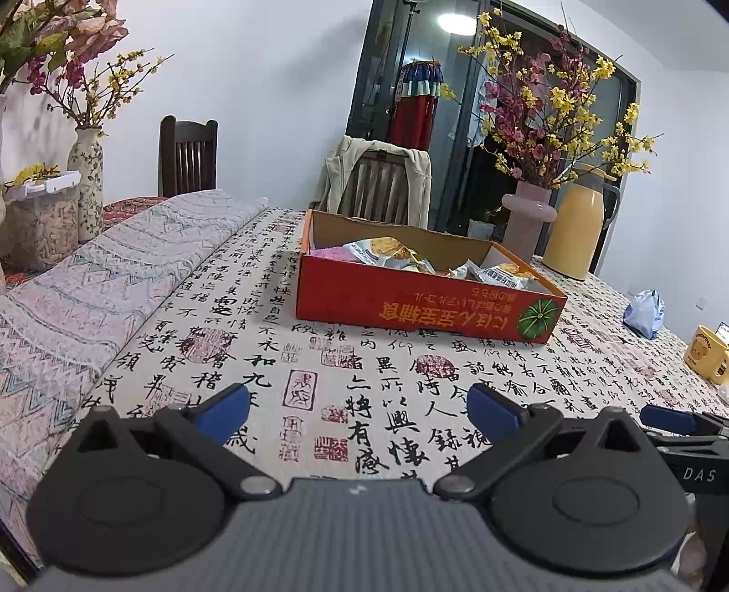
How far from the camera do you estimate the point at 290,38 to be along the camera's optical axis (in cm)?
151.1

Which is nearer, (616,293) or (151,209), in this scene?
(151,209)

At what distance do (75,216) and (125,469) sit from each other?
1.701 feet

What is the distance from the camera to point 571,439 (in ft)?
0.27

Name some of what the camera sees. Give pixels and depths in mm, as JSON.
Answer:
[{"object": "shallow red cardboard box", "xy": [409, 309], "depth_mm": 354}, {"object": "snack packets", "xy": [392, 254], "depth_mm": 375}]

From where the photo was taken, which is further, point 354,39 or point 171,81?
point 354,39

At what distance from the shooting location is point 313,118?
1.83 m

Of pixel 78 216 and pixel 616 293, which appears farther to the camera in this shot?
pixel 616 293

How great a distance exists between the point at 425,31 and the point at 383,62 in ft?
1.36

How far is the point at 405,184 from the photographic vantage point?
1537 mm

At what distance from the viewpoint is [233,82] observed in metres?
1.46

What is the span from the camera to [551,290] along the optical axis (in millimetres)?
402

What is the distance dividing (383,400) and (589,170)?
0.83 m

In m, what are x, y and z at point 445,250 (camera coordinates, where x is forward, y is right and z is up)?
(0.566, 0.145, 0.088)

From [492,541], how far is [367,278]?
0.30 meters

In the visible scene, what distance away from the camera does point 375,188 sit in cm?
154.8

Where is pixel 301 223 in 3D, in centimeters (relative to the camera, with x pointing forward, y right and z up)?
(71.4, -12.7, 16.9)

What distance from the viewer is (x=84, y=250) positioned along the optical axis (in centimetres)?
35.5
